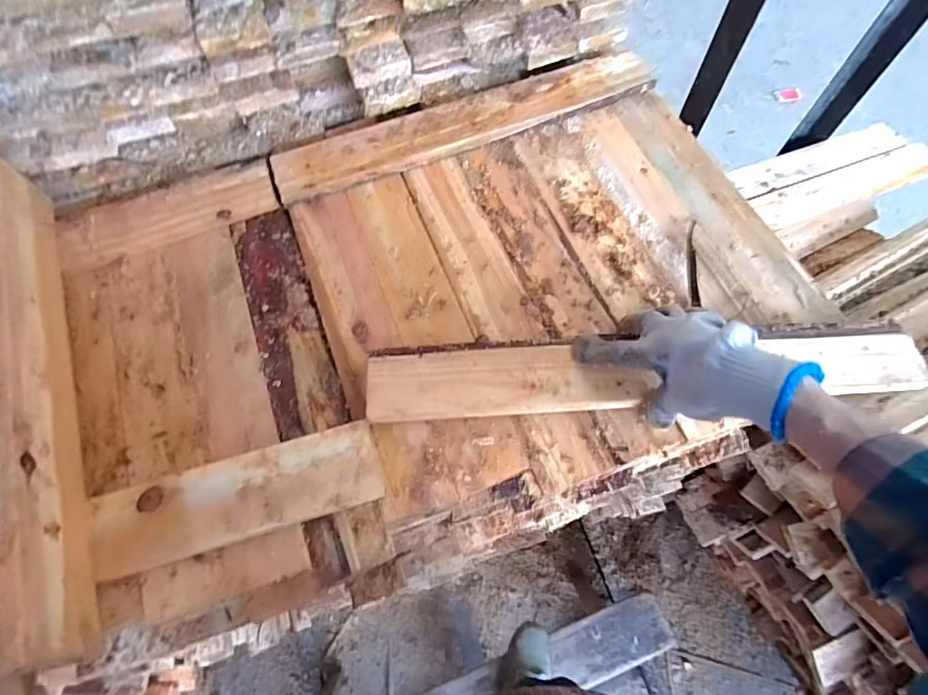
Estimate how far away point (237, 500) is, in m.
0.416
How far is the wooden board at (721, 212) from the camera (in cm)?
54.8
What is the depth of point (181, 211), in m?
0.548
